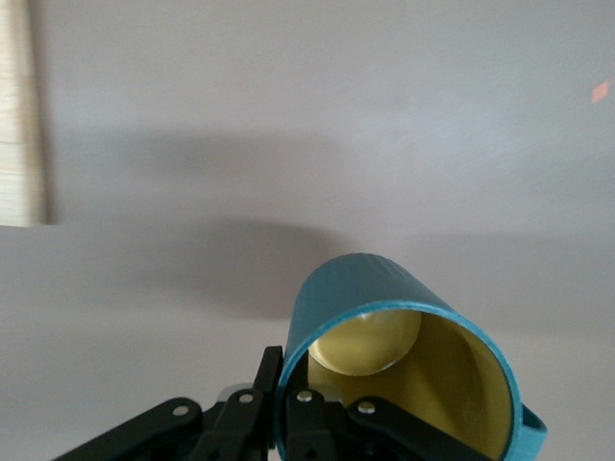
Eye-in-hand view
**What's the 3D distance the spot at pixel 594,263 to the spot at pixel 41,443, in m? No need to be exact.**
About 0.51 m.

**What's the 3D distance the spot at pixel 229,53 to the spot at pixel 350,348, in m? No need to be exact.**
About 0.22 m.

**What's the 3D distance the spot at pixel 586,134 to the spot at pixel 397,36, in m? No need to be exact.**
About 0.16 m.

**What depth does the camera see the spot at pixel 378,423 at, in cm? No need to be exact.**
About 10 cm.

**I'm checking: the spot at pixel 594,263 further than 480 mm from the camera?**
No.

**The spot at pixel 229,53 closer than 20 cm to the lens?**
No.

